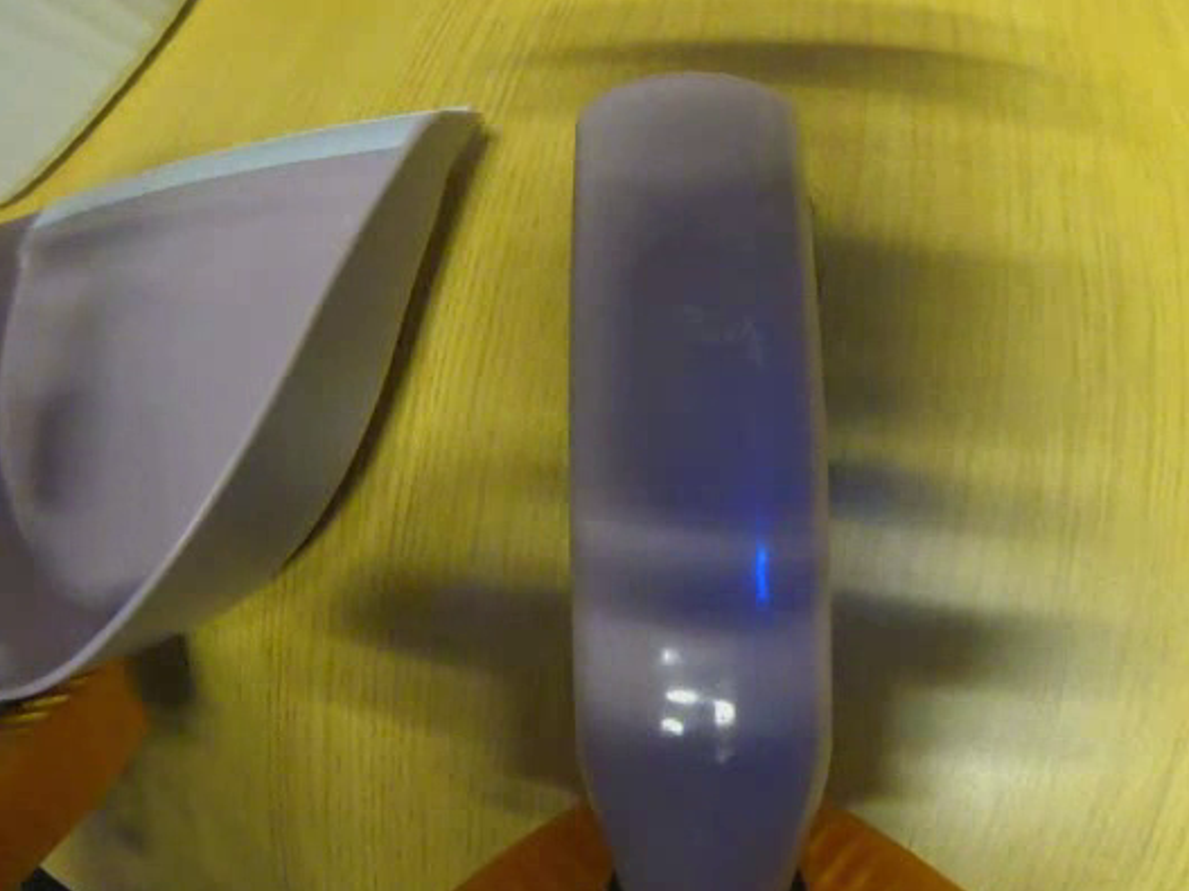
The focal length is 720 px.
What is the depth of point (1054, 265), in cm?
12.2
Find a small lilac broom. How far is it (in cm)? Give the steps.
Location: (696, 436)
Opposite edges: (576, 686), (831, 680)
Size in pixels = sqrt((831 - 576)^2 + (686 - 680)^2) = 255 px
Actual size ≈ 3.3 cm
Depth = focal length * actual size / size in pixels = 720 * 3.3 / 255 = 9.3 cm
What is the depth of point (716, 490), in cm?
8.6
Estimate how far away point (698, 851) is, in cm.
8.6
